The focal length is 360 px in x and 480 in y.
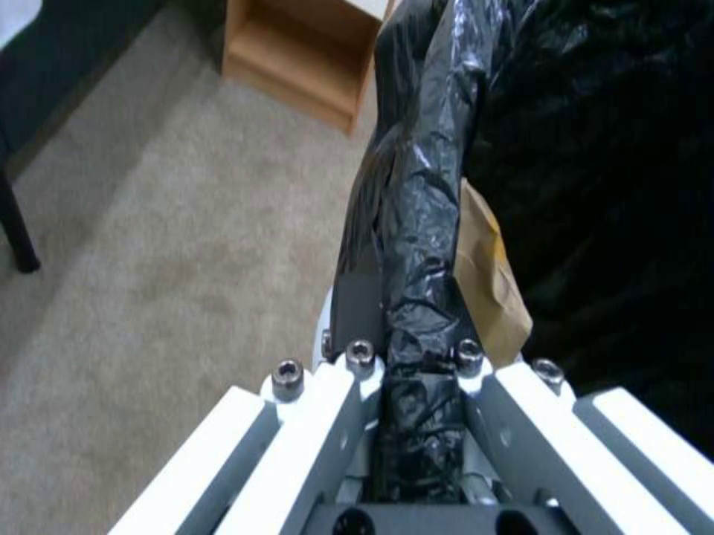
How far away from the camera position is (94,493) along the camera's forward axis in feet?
1.58

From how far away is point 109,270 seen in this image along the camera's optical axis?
2.066ft

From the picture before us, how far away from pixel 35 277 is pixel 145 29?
0.60 m

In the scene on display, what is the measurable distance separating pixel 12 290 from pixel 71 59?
0.30m

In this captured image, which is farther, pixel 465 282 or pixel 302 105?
pixel 302 105

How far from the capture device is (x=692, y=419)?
0.20 meters

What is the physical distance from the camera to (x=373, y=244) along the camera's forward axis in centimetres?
12.3

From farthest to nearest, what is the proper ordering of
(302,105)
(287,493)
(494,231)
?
(302,105) → (494,231) → (287,493)

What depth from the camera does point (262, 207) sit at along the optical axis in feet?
2.72

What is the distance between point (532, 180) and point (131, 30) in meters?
1.01

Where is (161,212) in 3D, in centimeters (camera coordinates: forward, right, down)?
(72.1, -39.5, -8.3)

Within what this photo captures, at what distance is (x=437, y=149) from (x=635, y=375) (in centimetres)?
19.5

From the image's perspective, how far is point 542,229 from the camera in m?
0.23

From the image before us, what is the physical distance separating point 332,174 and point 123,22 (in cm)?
52.1

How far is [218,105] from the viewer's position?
92.3cm

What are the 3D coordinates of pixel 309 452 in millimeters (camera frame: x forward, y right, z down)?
(69, -9, 27)

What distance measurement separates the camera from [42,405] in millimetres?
504

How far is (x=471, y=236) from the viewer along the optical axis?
0.655ft

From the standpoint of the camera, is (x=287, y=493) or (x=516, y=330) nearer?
(x=287, y=493)

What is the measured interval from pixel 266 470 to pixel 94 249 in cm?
73.0

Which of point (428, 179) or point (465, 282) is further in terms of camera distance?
point (465, 282)

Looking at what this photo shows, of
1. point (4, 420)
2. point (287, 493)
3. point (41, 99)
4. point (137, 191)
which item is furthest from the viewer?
point (137, 191)

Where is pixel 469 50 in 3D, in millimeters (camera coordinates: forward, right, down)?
(123, 38, -56)
